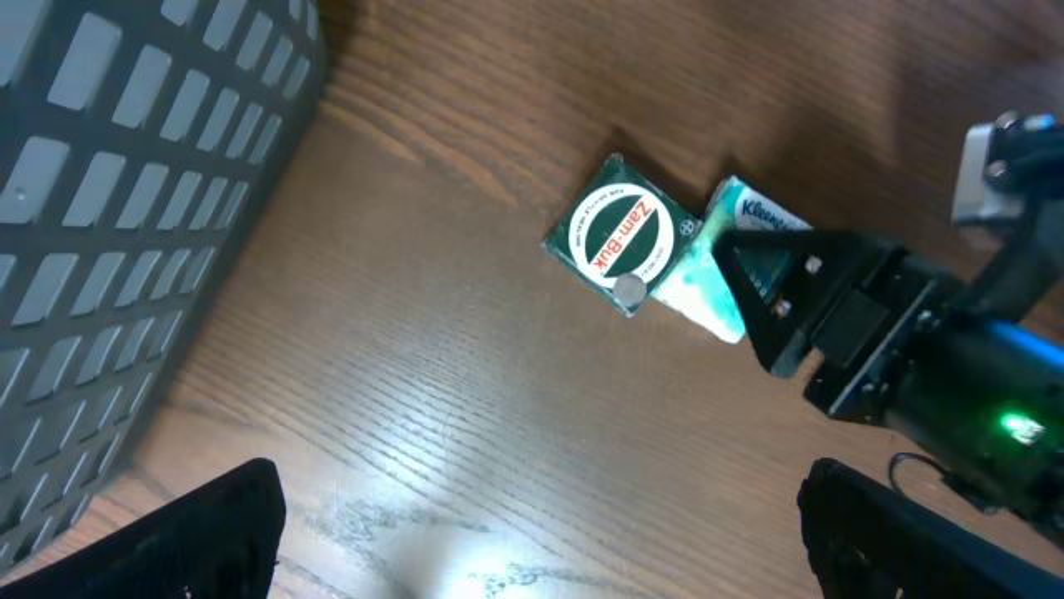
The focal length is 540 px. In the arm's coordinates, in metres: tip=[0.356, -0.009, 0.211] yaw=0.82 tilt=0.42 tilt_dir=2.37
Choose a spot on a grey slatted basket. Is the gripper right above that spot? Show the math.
Grey slatted basket: pixel (160, 90)
Spot straight below the gripper: (530, 346)
Gap right in the image ~ -0.122 m
Gap up in the image ~ 0.098 m
Image right, in the arm's axes = (cos(yaw), sin(yaw)) = (cos(0.82), sin(0.82)) = (0.682, 0.731)
Image up, in the arm's axes = (-sin(yaw), cos(yaw)) = (-0.731, 0.682)
Move = gap right * image right + gap up * image up = -0.122 * (0.682, 0.731) + 0.098 * (-0.731, 0.682) = (-0.155, -0.022) m
New position = tip + move = (0.356, -0.009) + (-0.155, -0.022) = (0.201, -0.031) m
Length of the move = sqrt((-0.155)**2 + (-0.022)**2) = 0.157 m
Lined up (within 0.02 m)? 0.157 >= 0.02, so no
